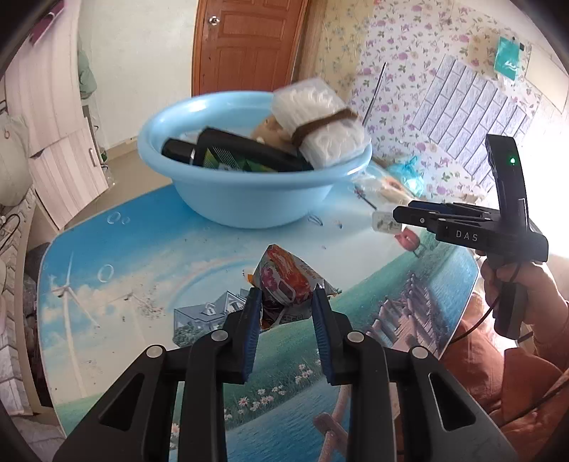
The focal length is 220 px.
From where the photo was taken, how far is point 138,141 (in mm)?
152

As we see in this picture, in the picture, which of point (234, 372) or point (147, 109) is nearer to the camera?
point (234, 372)

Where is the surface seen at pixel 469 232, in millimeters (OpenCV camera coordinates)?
(150, -5, 132)

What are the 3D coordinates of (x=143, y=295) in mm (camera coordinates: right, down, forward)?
(-127, 51, 160)

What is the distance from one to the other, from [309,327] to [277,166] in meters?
0.13

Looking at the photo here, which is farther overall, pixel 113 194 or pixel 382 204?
pixel 113 194

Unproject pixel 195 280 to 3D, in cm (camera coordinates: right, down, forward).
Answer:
(-8.1, 3.7, 18.0)

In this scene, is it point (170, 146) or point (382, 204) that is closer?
point (170, 146)

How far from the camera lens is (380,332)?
0.567ft

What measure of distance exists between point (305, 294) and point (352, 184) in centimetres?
24.8

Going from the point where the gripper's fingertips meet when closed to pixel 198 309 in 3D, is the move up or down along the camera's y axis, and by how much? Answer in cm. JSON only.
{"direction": "down", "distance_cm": 2.4}

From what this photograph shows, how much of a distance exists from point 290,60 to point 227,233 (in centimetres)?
190.0

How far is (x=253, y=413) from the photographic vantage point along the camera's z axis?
0.387ft

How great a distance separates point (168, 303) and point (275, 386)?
111 mm

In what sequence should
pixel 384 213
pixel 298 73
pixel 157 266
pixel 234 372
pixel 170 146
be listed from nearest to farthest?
pixel 234 372 → pixel 170 146 → pixel 157 266 → pixel 384 213 → pixel 298 73

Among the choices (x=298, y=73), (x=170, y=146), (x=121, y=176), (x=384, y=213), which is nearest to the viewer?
(x=170, y=146)

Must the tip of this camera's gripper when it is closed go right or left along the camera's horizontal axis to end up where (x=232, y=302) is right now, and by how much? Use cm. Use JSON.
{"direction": "left", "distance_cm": 4.5}

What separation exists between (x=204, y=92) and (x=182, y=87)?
0.18 meters

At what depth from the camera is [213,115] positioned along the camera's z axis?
0.26 metres

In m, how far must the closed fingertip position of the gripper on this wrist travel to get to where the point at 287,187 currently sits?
0.07

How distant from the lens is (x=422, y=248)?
0.25 metres

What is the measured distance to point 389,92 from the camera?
1088 millimetres

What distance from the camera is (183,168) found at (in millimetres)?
129

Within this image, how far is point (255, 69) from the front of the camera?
1315 millimetres

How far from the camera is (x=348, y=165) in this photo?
16.1 centimetres

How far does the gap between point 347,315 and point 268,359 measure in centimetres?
8.0

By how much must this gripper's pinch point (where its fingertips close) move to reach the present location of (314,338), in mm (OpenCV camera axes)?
(24, 47, 33)
